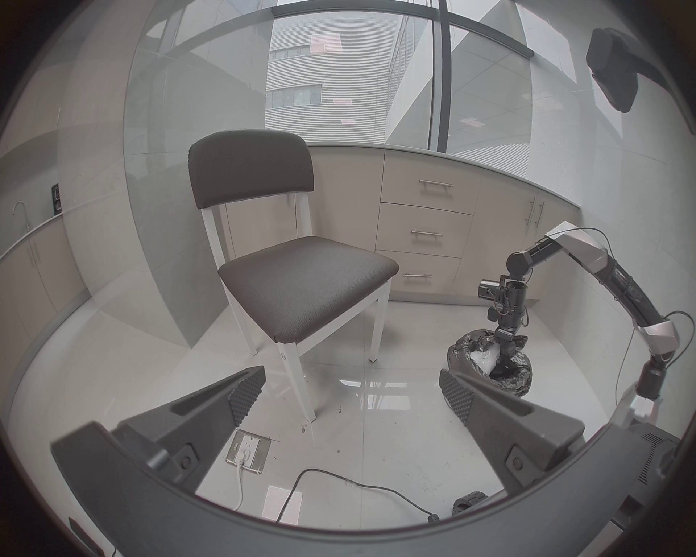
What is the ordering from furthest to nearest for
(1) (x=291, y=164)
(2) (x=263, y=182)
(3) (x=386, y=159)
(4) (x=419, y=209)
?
(4) (x=419, y=209) → (3) (x=386, y=159) → (1) (x=291, y=164) → (2) (x=263, y=182)

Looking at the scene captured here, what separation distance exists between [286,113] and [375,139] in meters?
0.638

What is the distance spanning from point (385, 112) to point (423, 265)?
1.024m

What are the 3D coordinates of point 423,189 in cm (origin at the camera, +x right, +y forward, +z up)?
(32.0, 72.7, 38.0)

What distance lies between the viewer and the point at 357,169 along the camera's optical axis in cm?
70.8

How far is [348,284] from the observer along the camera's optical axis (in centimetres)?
39.2

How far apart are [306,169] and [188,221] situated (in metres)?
0.543

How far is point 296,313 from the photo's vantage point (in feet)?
1.018

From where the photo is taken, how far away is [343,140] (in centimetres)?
108.2

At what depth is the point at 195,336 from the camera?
0.706 metres

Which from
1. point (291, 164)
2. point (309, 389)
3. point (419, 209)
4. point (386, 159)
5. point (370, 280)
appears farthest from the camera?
point (419, 209)

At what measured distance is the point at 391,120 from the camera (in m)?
0.980

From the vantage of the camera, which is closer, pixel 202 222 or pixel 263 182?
pixel 263 182

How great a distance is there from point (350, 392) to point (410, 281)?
0.622m

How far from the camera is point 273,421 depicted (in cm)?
49.5

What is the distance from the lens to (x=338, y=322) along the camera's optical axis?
39.3 centimetres

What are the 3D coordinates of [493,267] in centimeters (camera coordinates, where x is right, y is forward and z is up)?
(80.0, 88.3, 6.1)

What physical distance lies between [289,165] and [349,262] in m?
0.371

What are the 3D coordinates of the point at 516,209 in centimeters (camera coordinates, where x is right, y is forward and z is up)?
(83.5, 70.9, 34.5)

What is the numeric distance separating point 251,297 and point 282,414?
17.72 inches

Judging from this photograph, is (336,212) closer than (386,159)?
No

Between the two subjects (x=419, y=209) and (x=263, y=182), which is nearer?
(x=263, y=182)

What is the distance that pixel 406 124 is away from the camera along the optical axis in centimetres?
97.9
